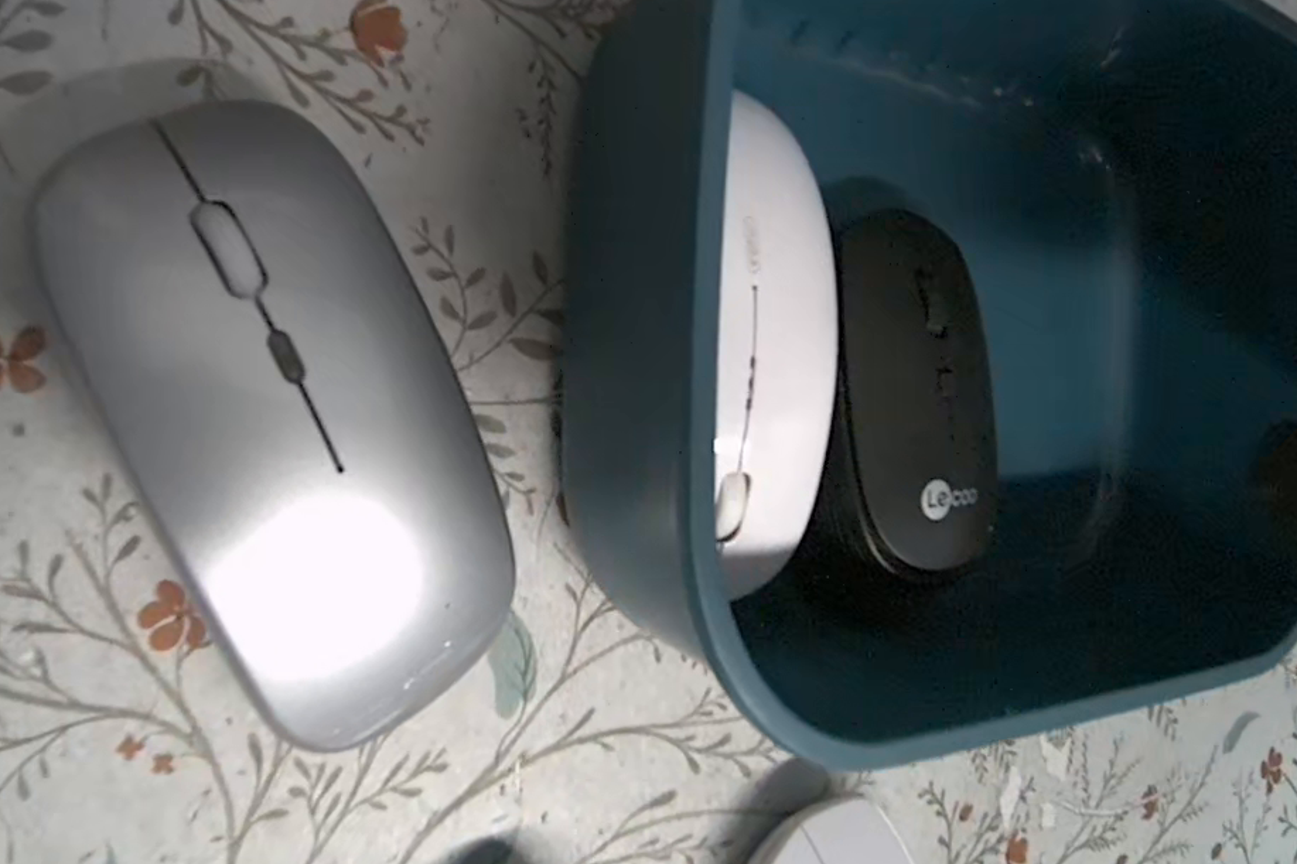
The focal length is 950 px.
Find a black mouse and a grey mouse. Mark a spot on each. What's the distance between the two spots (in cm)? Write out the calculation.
Black mouse: pixel (907, 491), depth ≈ 22.8 cm
Grey mouse: pixel (228, 284), depth ≈ 15.3 cm
Gap across the image ≈ 13.9 cm
Depth gap = 22.8 − 15.3 = 7.5 cm
Straight-line distance = √(gap across the image² + depth gap²) = √(13.9² + 7.5²) = 15.8 cm
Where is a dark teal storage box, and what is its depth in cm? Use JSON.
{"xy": [1010, 72], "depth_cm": 26.9}
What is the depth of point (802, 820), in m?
0.24
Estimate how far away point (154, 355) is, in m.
0.15
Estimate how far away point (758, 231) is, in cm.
19.7
